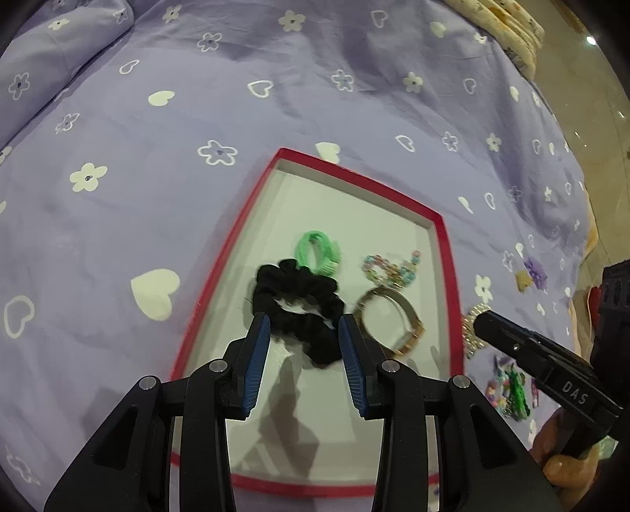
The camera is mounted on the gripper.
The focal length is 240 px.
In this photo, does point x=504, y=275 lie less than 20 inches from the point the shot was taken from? Yep
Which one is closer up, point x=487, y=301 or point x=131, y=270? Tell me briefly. Closer: point x=131, y=270
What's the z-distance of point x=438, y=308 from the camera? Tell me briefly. 8.7 inches from the camera.
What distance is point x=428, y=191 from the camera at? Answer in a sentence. It's about 12.4 inches away.
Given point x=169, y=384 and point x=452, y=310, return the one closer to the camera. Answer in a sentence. That's point x=169, y=384.
